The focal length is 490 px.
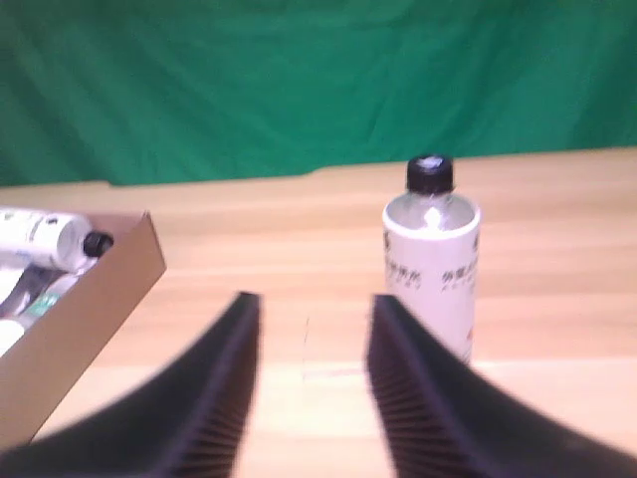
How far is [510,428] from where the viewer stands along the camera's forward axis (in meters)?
0.066

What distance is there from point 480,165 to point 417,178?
46.3 centimetres

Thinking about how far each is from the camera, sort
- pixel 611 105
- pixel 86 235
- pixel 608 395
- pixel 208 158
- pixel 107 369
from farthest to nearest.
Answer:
pixel 208 158, pixel 611 105, pixel 86 235, pixel 107 369, pixel 608 395

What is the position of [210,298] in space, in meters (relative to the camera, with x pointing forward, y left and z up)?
(0.526, 0.113, -0.083)

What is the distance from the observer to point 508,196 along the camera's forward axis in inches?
25.55

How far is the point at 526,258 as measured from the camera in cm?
52.8

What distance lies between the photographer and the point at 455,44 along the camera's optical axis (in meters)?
0.737

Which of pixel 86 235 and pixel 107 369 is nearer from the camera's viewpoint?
pixel 107 369

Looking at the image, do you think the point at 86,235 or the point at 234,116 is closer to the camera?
the point at 86,235

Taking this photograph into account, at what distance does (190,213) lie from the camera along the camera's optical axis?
2.303ft

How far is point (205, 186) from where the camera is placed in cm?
77.7

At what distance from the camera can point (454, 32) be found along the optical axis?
728 millimetres

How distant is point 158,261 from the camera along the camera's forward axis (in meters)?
0.566

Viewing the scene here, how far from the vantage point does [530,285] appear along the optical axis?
490 mm

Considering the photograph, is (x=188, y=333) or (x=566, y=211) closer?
(x=188, y=333)

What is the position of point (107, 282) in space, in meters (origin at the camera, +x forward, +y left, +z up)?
(0.475, 0.201, -0.060)

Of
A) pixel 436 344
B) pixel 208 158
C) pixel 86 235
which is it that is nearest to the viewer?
pixel 436 344

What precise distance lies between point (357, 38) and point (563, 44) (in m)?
0.302

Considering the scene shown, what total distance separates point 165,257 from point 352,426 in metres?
0.336

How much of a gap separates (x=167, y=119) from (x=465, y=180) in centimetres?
51.7

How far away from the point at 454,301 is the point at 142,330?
314 millimetres

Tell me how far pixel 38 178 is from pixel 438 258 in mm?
913

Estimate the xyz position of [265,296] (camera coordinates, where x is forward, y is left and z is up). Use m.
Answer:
(0.519, 0.054, -0.080)
